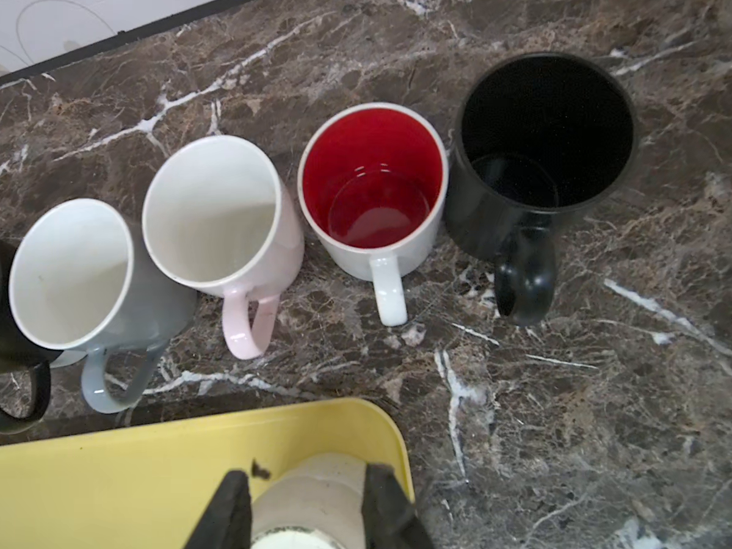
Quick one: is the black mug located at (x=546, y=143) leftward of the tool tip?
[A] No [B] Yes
A
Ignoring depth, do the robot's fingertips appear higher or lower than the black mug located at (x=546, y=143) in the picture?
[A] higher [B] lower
B
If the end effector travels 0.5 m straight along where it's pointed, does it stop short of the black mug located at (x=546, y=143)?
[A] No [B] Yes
A
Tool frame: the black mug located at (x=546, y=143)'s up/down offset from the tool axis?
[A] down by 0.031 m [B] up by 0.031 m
B
